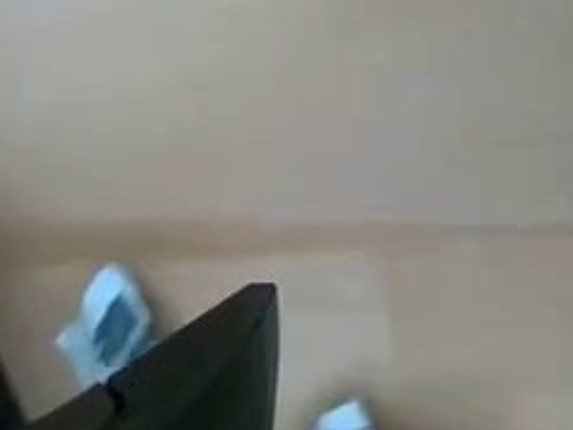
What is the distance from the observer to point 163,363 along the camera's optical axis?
3.20 inches

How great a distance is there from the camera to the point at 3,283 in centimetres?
22.8

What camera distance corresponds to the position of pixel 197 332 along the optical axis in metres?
0.090

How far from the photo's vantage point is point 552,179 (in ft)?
0.572

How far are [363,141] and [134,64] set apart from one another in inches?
2.24

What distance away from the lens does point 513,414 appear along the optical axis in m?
0.208

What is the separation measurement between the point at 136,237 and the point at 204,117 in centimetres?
4.1

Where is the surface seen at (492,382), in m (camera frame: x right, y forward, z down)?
(0.055, 0.205, 0.044)

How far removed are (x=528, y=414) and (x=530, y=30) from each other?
105mm

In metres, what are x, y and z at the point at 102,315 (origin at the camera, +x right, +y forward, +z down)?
(-0.047, 0.213, 0.026)

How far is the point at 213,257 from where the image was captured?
8.16 inches

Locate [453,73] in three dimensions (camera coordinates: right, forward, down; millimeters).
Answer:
(37, 169, -31)

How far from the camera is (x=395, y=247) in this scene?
0.632ft

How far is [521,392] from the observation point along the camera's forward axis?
204 millimetres

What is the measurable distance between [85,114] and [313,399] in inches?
3.86

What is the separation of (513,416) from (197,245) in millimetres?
96

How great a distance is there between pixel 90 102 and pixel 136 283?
0.051 m

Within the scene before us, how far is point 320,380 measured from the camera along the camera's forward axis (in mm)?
218
